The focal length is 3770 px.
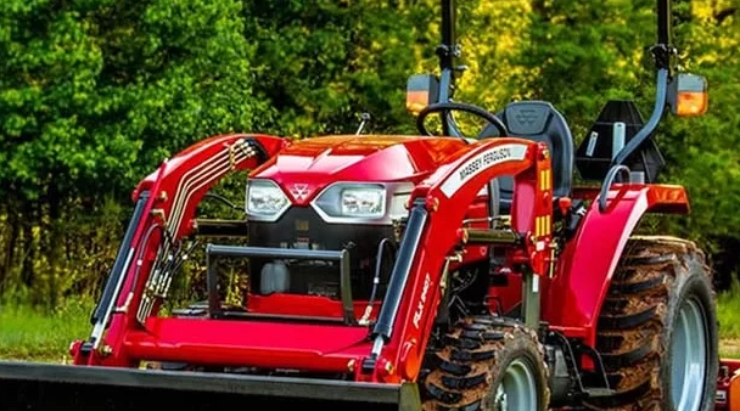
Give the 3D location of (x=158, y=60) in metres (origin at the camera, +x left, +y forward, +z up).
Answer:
(2.14, 38.23, 1.48)

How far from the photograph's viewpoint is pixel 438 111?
18270 mm

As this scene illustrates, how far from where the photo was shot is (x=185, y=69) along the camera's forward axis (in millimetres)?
37788

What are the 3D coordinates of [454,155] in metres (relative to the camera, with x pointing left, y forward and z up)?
(-0.36, 16.14, 0.22)

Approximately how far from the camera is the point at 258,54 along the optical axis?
43.7m

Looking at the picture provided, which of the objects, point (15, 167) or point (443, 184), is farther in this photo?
point (15, 167)

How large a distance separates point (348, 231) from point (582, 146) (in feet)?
14.2

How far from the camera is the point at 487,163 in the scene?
15.8 metres

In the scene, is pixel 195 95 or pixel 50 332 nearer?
pixel 50 332

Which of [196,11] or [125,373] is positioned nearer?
[125,373]

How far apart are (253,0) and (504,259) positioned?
90.7 ft

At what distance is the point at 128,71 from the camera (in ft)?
125

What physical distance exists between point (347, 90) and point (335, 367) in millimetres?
30659

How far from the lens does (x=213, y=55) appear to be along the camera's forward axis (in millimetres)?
38071

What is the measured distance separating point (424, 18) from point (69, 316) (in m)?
14.0

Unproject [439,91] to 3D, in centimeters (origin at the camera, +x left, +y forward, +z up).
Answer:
(-35, 1910, 58)

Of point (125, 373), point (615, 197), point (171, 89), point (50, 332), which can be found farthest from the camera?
point (171, 89)

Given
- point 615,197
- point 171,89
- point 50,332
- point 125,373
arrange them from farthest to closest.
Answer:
1. point 171,89
2. point 50,332
3. point 615,197
4. point 125,373

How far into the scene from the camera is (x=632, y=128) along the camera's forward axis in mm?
19320

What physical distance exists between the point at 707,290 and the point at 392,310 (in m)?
4.73

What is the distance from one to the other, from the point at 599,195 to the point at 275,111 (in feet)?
83.0

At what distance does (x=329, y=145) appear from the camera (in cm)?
1621

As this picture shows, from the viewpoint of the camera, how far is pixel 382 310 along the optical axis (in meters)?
14.3
